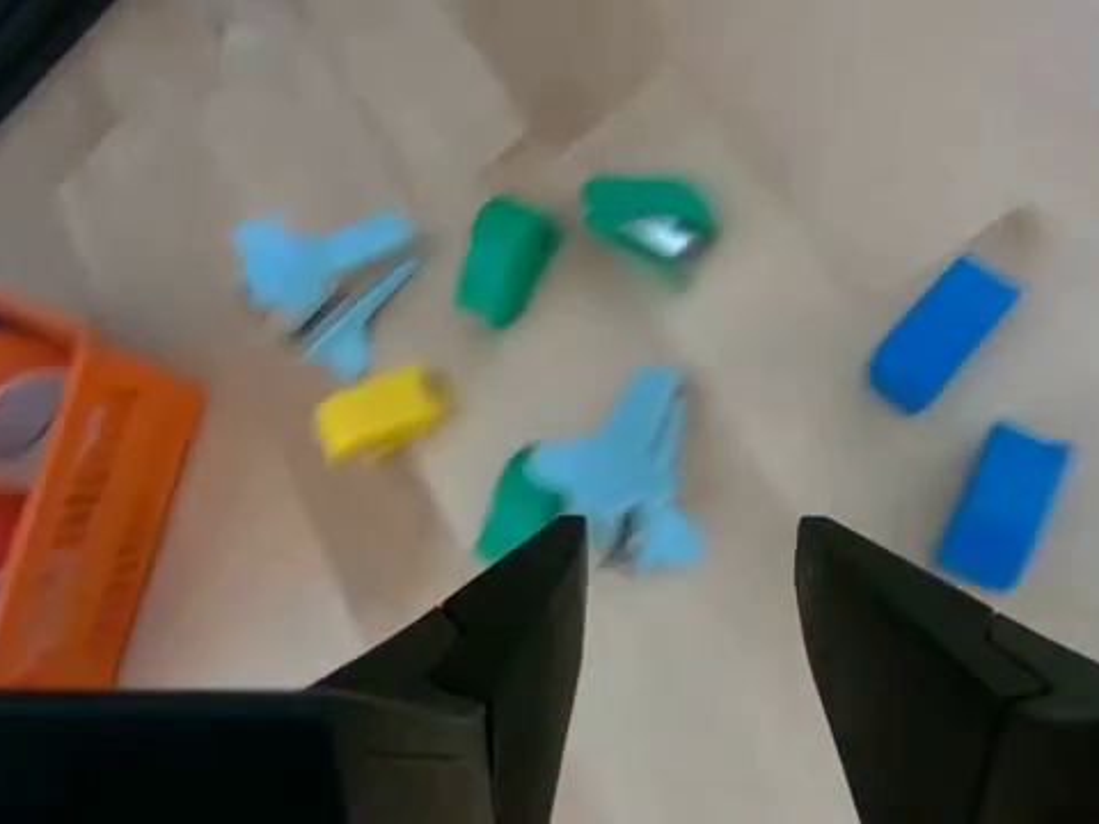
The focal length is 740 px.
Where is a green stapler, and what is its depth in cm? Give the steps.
Location: (633, 209)
Endpoints: (596, 178), (705, 249)
Size in the image = √((705 - 596)² + (249 - 178)²) = 130 px
Physical size ≈ 3.7 cm
Distance from the camera = focal length · physical size / size in the image = 740 · 3.7 / 130 = 21.1 cm
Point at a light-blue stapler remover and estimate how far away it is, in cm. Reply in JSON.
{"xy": [626, 458], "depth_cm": 17.9}
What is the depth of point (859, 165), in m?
0.206
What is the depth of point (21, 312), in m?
0.236
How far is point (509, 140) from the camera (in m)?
0.245
